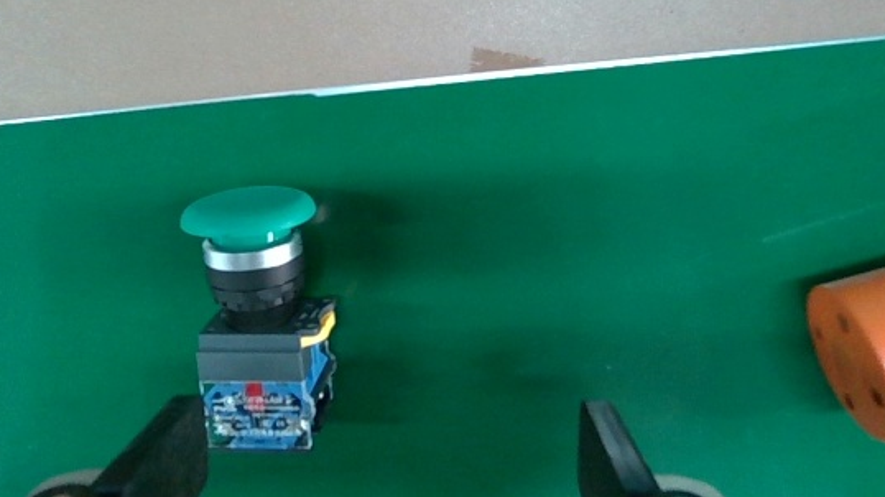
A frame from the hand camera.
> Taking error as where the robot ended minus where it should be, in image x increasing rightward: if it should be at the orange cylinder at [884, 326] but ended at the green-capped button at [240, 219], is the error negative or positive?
Negative.
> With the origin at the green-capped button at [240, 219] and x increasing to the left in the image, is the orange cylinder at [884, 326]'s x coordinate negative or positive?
Negative.
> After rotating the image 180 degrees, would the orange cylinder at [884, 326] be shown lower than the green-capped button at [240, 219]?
No.
